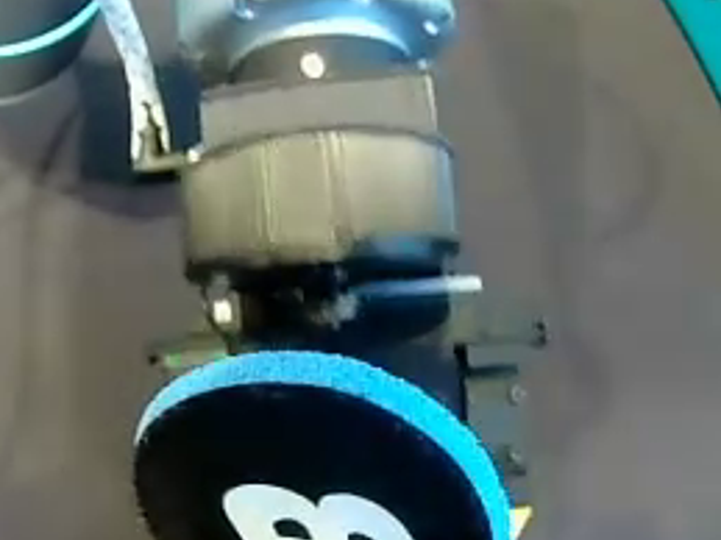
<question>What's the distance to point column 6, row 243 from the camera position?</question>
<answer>Maybe 30.7cm.</answer>
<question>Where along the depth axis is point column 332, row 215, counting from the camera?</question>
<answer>Maybe 13.0cm.</answer>
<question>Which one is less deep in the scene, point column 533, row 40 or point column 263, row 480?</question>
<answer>I'd say point column 263, row 480.</answer>
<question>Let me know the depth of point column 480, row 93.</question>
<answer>It's roughly 31.9cm from the lens.</answer>
